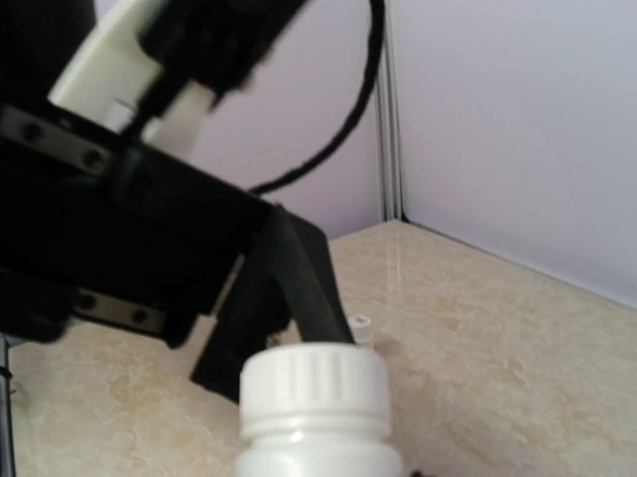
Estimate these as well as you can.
1. How distant is the spot at pixel column 542, row 440 from the spot at pixel column 442, row 219 (mm)? No need to be exact.
About 552 millimetres
2. How distant is the spot at pixel column 485, row 447 from the spot at pixel column 492, row 305 (mm)? No need to be exact.
About 255 millimetres
3. How distant is the spot at pixel column 79, row 156 from the spot at pixel column 495, row 434 (mm)? No need to be exact.
About 427 millimetres
4. Is the distance from the camera to the spot at pixel column 492, row 305 greater than the distance to the spot at pixel column 361, row 226? Answer yes or no.
No
5. Which is nearer to us in this shot, the spot at pixel column 485, row 447 or the spot at pixel column 79, row 156?
The spot at pixel column 79, row 156
6. nearer the camera? the spot at pixel column 442, row 219 or the spot at pixel column 495, row 434
The spot at pixel column 495, row 434
7. Compute the depth of the spot at pixel column 542, row 440 in camera coordinates. Report lengths in mm. No need to be exact.
About 416 millimetres
